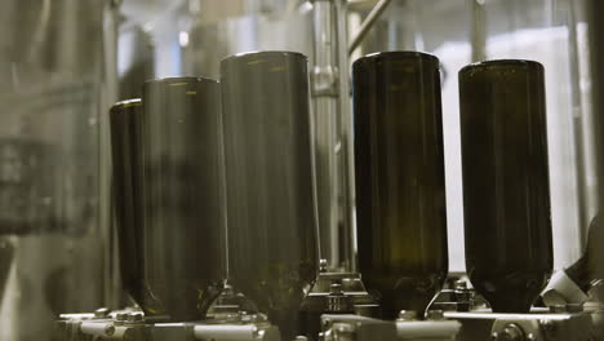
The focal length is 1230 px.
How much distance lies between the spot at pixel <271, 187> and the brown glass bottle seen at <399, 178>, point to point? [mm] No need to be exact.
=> ~112 mm.
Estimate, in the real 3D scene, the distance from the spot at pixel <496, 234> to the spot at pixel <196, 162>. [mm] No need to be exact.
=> ~278 mm.
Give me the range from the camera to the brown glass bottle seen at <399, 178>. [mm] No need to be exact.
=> ~1029 mm.
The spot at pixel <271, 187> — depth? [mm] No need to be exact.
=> ~1060 mm.
